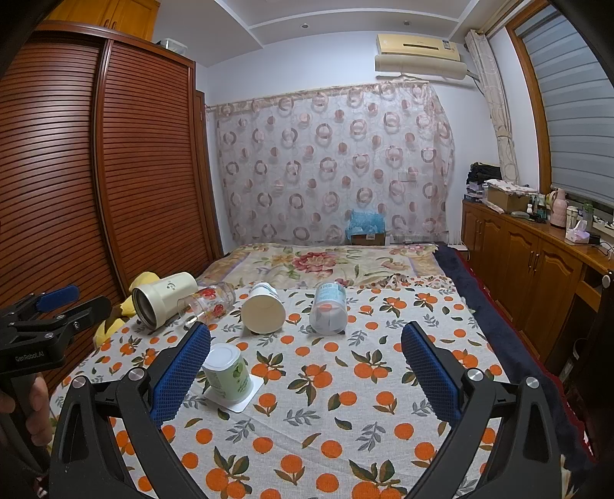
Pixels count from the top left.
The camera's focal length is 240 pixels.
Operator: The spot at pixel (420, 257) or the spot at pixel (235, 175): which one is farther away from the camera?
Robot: spot at pixel (235, 175)
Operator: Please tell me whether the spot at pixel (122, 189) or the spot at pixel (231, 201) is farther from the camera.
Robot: spot at pixel (231, 201)
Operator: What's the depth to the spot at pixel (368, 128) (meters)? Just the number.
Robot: 1.87
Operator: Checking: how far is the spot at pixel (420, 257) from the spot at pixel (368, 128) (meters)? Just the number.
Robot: 1.32
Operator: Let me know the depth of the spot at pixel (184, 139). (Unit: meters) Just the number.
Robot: 1.16
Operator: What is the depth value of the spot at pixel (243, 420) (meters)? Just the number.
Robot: 0.21
